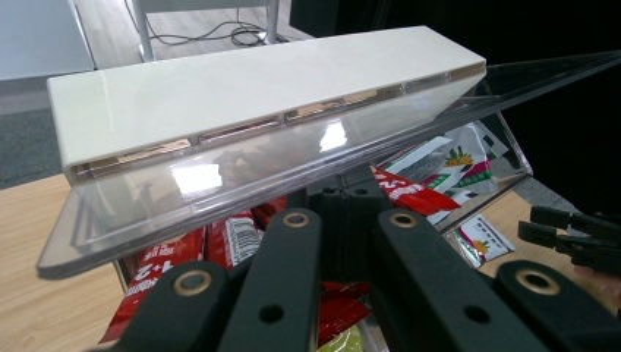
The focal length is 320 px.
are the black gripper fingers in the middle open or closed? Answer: mostly closed
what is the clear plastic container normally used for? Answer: storing small items
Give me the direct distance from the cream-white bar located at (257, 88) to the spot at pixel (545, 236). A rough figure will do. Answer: 0.39 metres
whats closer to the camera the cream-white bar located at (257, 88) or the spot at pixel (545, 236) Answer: the cream-white bar located at (257, 88)
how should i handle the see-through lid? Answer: lift it gently by its edge so the plastic doesn't crack or get scratched.
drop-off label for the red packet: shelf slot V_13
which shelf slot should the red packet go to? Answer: the red packet should go to shelf slot V_13.
